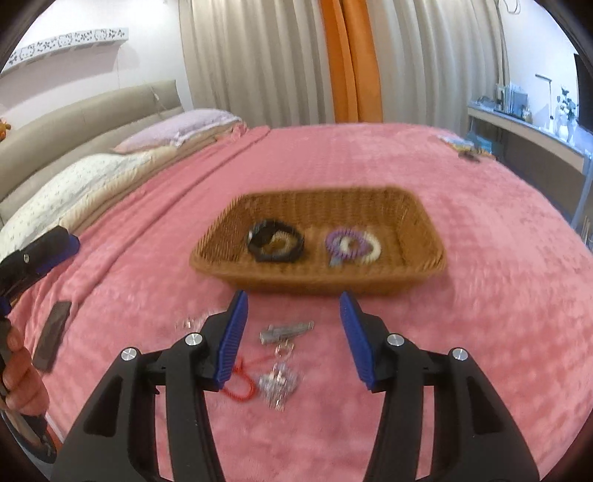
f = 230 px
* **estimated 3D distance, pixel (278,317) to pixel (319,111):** 1.94 metres
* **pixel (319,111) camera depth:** 1.75 metres
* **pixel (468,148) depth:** 0.69 metres
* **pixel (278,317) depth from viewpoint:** 0.24 metres
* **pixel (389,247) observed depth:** 0.30 metres
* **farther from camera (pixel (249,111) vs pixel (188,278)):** pixel (249,111)
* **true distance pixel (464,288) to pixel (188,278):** 0.38 metres
